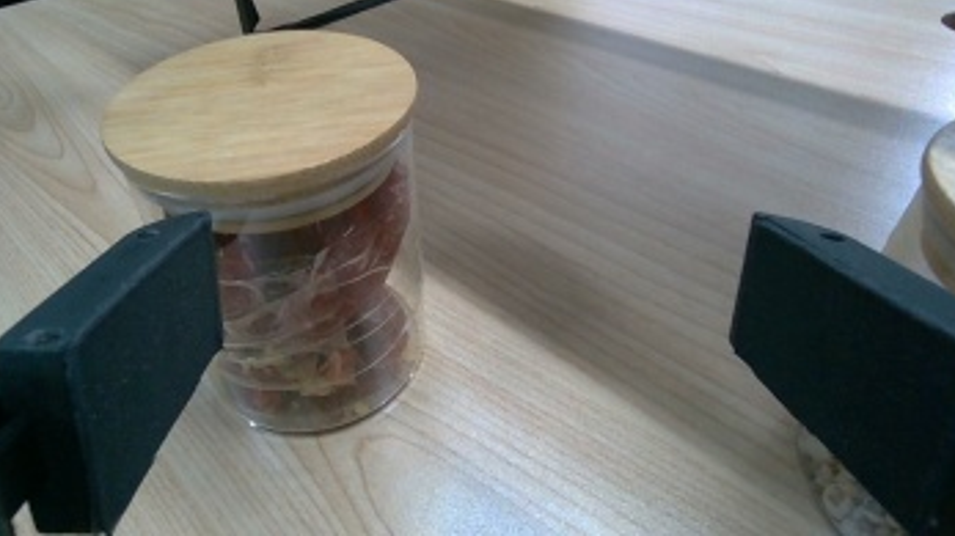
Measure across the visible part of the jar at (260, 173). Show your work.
Real size ≈ 10.1 cm
Edge pixels: (256, 37), (268, 428)
Size in pixels = √((268 − 256)² + (428 − 37)²) = 391 px
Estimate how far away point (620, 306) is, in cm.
18.8
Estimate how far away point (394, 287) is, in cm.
14.4
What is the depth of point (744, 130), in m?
0.265
